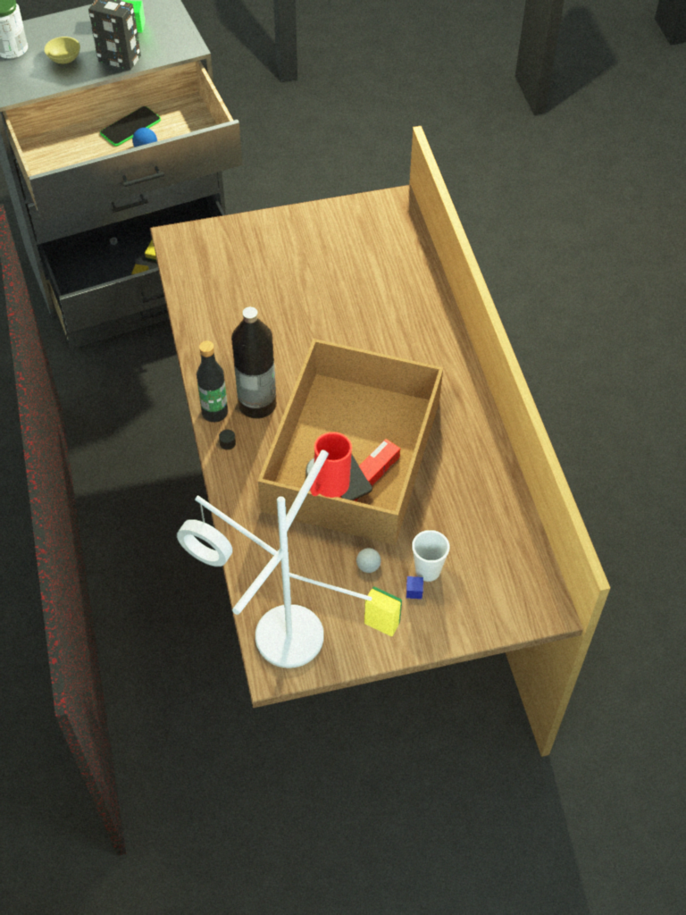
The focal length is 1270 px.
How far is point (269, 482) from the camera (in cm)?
262.9
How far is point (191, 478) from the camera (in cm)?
357.1
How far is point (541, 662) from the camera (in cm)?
293.8
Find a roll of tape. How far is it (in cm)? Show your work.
Location: (208, 536)
Opposite edges: (181, 527), (227, 558)
Apparent size = √((227 - 181)² + (558 - 527)²) = 55 px
Real size ≈ 10.2 cm
Depth = focal length · real size / apparent size = 1270 · 10.2 / 55 = 235.5 cm
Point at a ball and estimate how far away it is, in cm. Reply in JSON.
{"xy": [368, 560], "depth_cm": 260.7}
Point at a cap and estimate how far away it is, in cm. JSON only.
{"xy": [227, 440], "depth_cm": 280.2}
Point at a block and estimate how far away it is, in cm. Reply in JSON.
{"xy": [414, 587], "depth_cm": 258.8}
